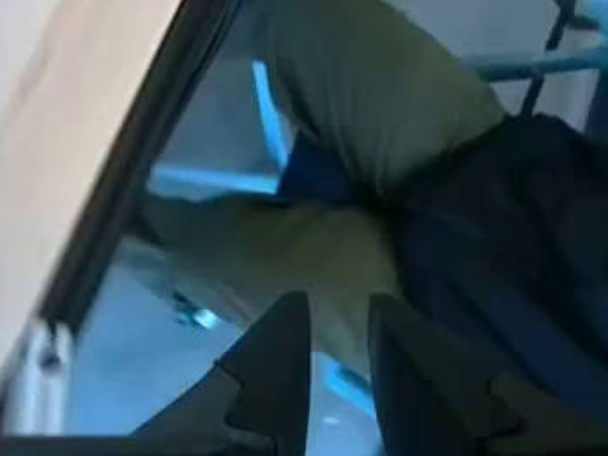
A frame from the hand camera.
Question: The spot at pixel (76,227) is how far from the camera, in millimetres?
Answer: 309

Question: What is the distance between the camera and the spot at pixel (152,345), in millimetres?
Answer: 1208

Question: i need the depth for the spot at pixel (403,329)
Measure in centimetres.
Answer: 8.8

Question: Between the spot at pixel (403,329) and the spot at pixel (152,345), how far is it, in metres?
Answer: 1.191

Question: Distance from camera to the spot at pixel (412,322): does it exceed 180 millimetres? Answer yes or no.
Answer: no

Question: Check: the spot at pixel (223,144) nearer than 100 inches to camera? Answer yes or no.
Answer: yes

